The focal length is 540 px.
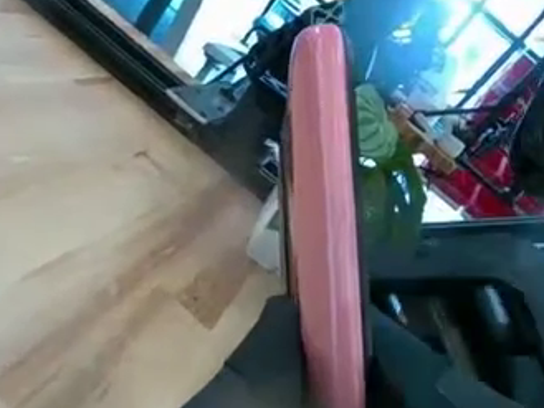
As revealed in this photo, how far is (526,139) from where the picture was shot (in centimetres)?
21.3

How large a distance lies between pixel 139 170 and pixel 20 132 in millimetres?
90

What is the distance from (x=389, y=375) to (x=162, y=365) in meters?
0.217

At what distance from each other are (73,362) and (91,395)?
0.058 ft

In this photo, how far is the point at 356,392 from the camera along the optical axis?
0.079 metres

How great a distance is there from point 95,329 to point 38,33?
1.153 ft

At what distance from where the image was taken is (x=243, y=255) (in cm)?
41.3

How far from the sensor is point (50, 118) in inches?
15.62

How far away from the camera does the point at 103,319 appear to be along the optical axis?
0.885 feet

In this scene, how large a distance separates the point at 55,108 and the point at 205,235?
15.1 centimetres

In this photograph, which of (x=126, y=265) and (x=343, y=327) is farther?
(x=126, y=265)

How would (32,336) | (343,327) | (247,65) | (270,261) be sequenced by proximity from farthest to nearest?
(247,65) > (270,261) > (32,336) > (343,327)

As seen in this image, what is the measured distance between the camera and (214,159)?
1.714 feet

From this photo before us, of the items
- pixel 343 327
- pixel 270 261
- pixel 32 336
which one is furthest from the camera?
pixel 270 261

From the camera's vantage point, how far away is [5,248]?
0.874ft

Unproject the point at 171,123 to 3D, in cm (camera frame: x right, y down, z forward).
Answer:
(-9.8, -7.8, 52.8)

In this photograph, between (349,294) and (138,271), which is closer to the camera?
(349,294)

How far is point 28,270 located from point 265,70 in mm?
291

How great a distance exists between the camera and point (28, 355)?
225 mm

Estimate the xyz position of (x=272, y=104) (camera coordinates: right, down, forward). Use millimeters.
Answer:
(0, -93, 512)

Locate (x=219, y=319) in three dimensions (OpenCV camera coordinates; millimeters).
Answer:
(-33, 72, 329)

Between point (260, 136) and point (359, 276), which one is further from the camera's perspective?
point (260, 136)

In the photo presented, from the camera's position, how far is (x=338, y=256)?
84 mm
